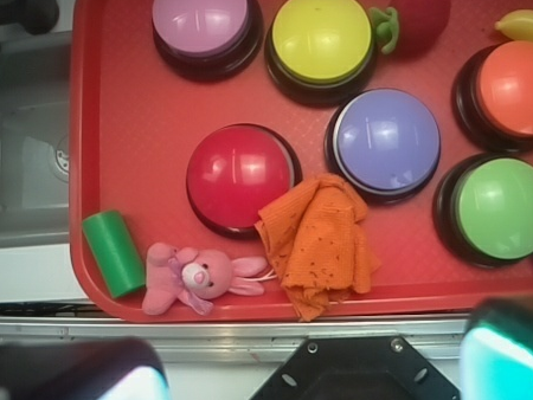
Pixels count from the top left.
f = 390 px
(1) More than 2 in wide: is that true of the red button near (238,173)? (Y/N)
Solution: Y
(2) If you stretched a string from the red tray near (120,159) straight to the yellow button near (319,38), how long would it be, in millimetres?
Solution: roughly 179 mm
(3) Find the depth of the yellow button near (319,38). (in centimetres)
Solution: roughly 27.4 cm
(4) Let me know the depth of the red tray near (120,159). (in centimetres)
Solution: roughly 30.3 cm
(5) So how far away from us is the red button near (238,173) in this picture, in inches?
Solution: roughly 10.7 in
